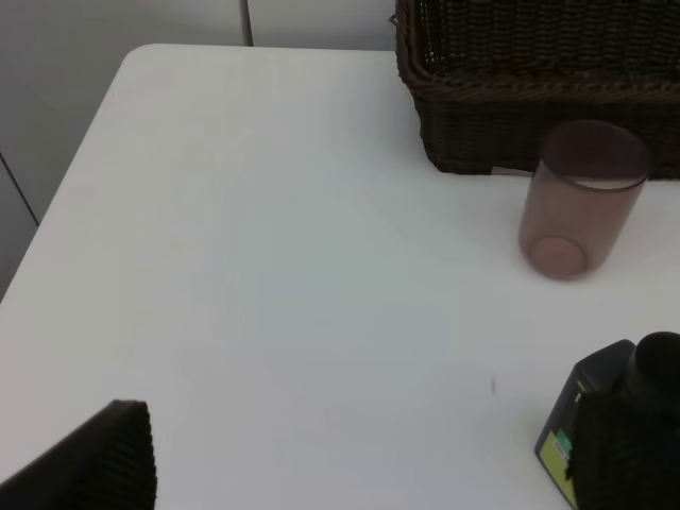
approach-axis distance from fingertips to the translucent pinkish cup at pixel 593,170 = 0.289 metres.
